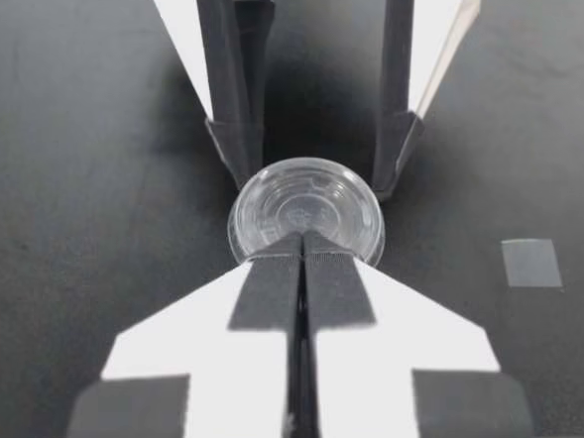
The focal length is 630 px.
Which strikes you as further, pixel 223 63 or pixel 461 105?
pixel 461 105

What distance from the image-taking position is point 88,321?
20.3 centimetres

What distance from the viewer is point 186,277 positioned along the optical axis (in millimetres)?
211

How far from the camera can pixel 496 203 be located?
22.8cm

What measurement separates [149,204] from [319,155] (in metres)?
0.065

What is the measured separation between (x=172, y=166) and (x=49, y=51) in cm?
7.7

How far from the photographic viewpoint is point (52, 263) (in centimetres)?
21.2

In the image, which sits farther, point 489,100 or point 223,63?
point 489,100

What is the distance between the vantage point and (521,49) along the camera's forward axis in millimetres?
266

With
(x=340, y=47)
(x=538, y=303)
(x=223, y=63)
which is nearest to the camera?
(x=223, y=63)

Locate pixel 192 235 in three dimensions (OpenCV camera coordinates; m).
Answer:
(-0.034, 0.006, 0.219)

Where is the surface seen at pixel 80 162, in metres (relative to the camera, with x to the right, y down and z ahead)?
(-0.077, -0.021, 0.232)

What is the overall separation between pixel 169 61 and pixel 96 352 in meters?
0.121

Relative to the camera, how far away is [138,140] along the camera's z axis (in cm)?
23.7

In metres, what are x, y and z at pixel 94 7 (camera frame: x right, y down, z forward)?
(-0.084, -0.090, 0.270)

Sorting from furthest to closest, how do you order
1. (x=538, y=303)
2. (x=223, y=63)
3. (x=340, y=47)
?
(x=340, y=47) → (x=538, y=303) → (x=223, y=63)

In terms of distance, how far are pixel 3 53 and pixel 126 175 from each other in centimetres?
8.0

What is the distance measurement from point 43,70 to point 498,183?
18.1cm

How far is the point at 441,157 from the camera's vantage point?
0.238 metres

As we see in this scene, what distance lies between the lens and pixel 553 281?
21.4 cm

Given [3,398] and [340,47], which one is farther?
[340,47]

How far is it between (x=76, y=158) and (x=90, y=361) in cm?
7.7

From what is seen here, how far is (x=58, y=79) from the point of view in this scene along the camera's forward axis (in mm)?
250
